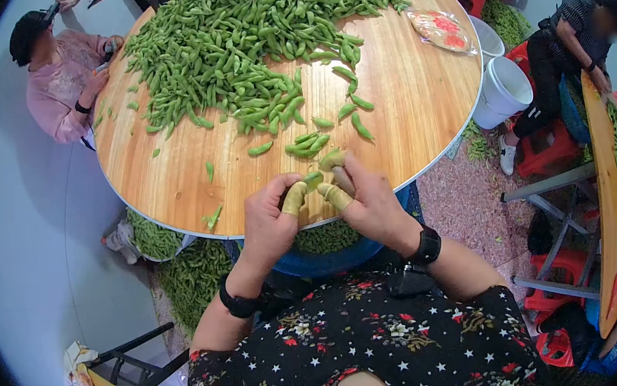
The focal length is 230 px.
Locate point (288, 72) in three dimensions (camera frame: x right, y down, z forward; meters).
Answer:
(-0.037, -0.218, 0.381)

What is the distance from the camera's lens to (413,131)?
342 mm

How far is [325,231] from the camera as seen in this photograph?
22.13 inches

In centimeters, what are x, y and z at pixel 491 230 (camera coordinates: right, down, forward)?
(99.5, 21.5, 96.2)

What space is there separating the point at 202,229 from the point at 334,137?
0.255 meters

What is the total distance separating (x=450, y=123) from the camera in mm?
339

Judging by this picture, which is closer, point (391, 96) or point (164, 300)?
point (391, 96)

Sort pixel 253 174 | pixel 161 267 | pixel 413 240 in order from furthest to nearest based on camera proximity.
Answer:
pixel 161 267
pixel 253 174
pixel 413 240

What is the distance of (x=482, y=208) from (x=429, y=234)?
42.63 inches

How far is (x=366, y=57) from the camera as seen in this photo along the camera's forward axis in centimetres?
37.5

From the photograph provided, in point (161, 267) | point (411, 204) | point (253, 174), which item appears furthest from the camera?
point (161, 267)

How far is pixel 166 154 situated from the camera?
381 mm

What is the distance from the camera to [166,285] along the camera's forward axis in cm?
108.8

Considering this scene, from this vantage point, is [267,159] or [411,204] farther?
[411,204]

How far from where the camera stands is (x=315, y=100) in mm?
367

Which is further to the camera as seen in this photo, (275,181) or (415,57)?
(415,57)

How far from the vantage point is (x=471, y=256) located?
10.21 inches

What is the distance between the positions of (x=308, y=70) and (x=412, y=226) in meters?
0.314

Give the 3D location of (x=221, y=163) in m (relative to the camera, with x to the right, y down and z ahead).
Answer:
(-0.144, -0.048, 0.363)

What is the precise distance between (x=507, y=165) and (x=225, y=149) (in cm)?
138.3

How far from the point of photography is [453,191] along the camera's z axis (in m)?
1.036

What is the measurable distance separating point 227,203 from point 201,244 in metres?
0.744

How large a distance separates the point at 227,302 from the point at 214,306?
0.112ft
